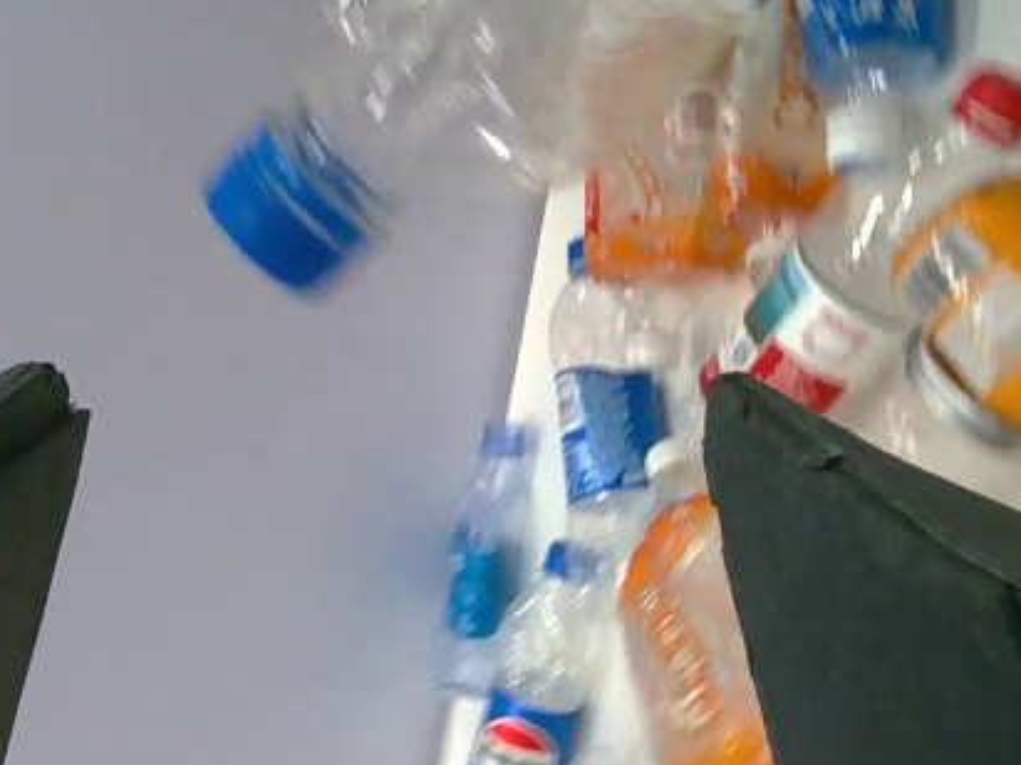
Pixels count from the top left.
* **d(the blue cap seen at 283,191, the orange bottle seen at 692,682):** 37.8 cm
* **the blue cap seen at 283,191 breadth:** 3.0 cm
